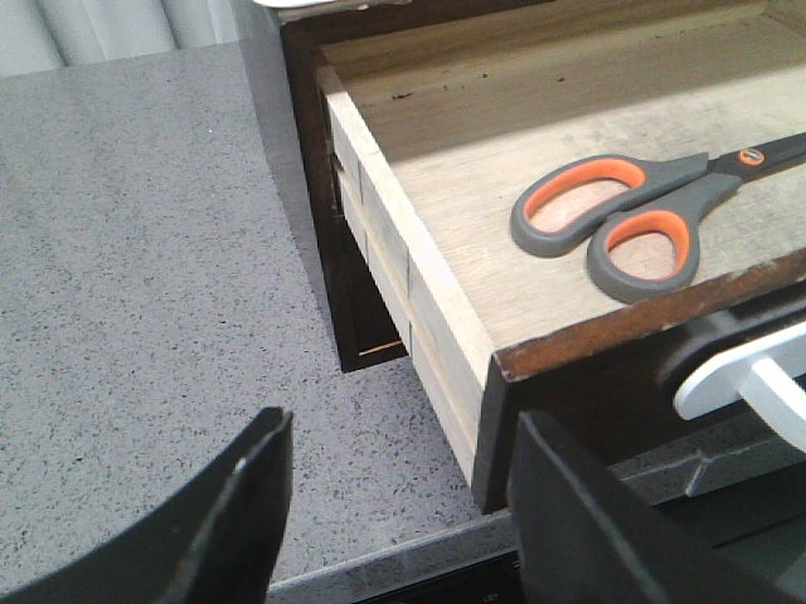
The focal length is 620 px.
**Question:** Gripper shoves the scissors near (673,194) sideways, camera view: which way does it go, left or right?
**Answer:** Right.

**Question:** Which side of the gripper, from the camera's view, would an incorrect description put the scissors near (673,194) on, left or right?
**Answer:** Left.

